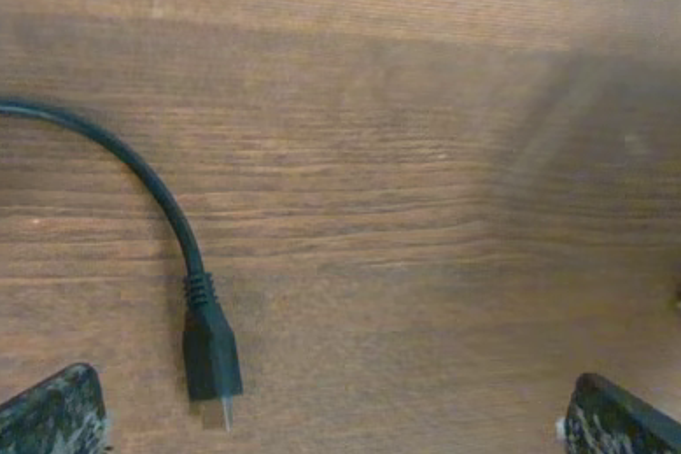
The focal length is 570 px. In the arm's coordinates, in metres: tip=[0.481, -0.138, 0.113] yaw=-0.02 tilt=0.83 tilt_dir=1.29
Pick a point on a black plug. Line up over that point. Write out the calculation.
Black plug: pixel (214, 383)
Where the gripper would land: (251, 398)
Gap right in the picture ≈ -0.014 m
Gap up in the picture ≈ 0.006 m
Picture right, in the arm's axes = (cos(yaw), sin(yaw)) = (cos(-0.02), sin(-0.02)) = (1.000, -0.020)
Picture up, in the arm's axes = (-sin(yaw), cos(yaw)) = (0.020, 1.000)
Move = gap right * picture right + gap up * picture up = -0.014 * (1.000, -0.020) + 0.006 * (0.020, 1.000) = (-0.014, 0.006) m
New position = tip + move = (0.481, -0.138) + (-0.014, 0.006) = (0.467, -0.132) m
Length of the move = sqrt((-0.014)^2 + 0.006^2) = 0.015 m
Lined up to begin with (within 0.02 m)? 0.015 < 0.02, so yes
